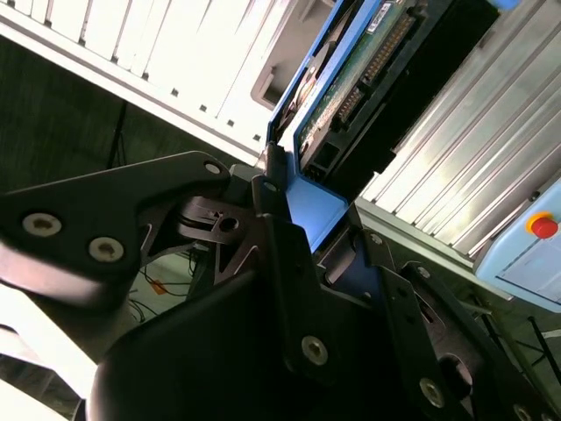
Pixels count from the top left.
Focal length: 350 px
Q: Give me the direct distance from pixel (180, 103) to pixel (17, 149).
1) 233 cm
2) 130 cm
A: 2) 130 cm
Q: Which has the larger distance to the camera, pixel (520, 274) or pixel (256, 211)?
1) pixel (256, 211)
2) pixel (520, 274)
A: 2) pixel (520, 274)
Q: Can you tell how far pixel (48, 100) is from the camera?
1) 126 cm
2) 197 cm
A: 1) 126 cm
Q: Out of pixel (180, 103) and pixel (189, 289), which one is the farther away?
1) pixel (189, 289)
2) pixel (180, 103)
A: 1) pixel (189, 289)
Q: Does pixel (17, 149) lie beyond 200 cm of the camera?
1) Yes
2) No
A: 2) No
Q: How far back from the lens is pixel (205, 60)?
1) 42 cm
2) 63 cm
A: 1) 42 cm
